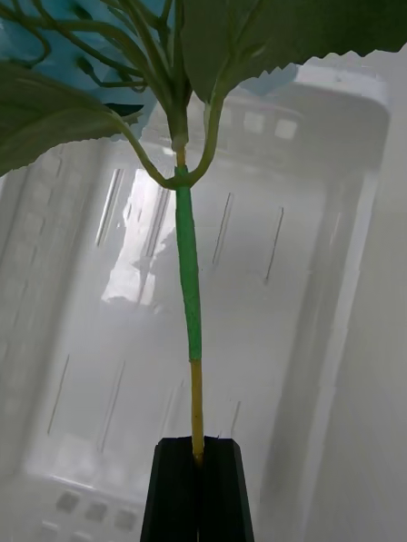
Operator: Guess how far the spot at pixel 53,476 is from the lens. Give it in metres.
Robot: 0.310 m.
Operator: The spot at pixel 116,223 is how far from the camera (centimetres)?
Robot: 33.3 cm.
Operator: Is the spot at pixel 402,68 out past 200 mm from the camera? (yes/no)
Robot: Yes.
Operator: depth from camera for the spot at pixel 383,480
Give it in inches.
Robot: 12.2 in.
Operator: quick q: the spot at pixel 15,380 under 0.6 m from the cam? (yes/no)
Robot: Yes.
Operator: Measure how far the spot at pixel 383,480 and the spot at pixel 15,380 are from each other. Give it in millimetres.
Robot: 327 mm.
